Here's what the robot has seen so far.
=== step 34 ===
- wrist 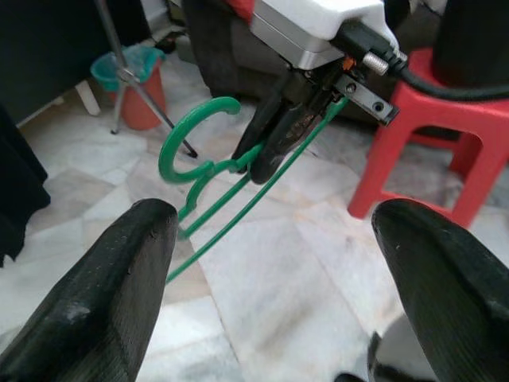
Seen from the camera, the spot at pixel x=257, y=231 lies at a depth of 103 cm.
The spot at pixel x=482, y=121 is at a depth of 69 cm.
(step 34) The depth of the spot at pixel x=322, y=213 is 106 cm.
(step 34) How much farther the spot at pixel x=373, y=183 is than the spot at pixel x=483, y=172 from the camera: 15 cm.
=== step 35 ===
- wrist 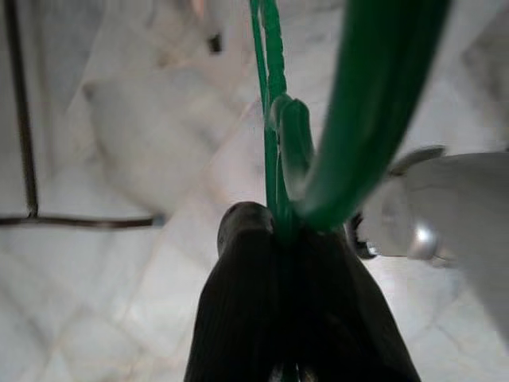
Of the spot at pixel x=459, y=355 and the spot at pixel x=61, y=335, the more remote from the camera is the spot at pixel x=61, y=335.
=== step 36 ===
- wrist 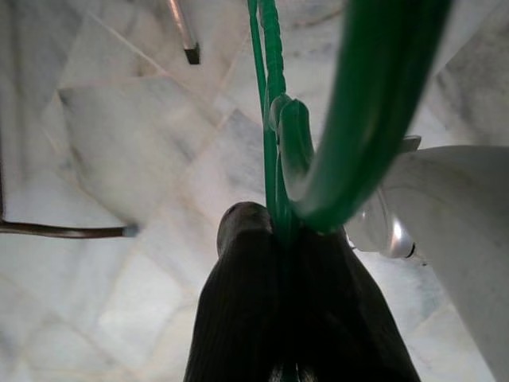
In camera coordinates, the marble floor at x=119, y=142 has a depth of 71 cm.
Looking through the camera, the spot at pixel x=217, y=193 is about 66 cm away.
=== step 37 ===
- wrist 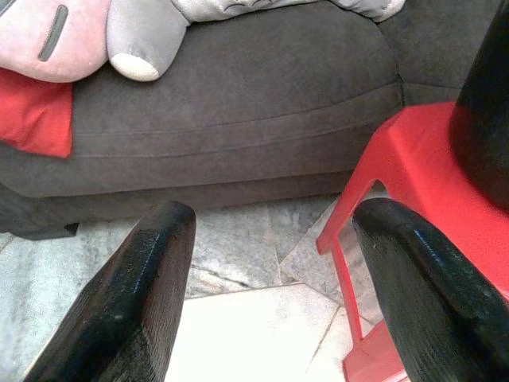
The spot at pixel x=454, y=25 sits 51 cm from the camera.
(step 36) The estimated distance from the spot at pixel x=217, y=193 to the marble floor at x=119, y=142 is 25 cm.
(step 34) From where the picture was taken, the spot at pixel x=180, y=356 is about 80 cm away.
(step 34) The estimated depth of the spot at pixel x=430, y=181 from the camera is 112 cm.
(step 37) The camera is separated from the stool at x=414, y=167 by 36 cm.
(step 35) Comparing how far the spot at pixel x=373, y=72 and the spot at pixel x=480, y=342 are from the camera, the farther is the spot at pixel x=480, y=342.
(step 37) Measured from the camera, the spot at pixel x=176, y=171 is 55 cm away.
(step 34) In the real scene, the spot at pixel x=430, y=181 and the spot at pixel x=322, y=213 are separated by 41 cm, point to point.
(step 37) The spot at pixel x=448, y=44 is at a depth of 50 cm.
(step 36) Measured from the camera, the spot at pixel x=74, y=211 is 76 cm away.
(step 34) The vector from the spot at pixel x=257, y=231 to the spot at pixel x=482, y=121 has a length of 65 cm.
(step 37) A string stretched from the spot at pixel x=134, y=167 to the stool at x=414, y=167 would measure 42 cm.
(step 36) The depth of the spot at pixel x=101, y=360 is 79 cm.
